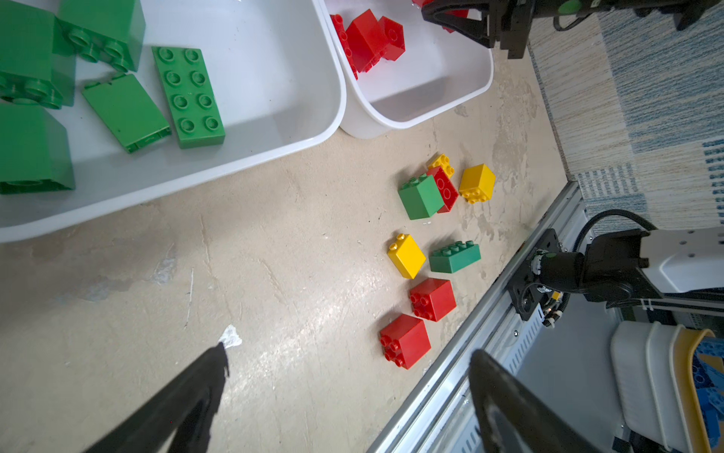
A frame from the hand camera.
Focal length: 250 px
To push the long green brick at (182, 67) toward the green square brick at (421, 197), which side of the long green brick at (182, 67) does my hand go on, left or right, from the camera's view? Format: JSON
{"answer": "left"}
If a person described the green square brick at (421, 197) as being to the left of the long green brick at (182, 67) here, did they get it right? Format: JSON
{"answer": "no"}
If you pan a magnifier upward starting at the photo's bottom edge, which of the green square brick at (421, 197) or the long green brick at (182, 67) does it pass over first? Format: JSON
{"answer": "the green square brick"}
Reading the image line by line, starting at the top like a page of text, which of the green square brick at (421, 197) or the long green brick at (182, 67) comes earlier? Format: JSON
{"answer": "the long green brick"}
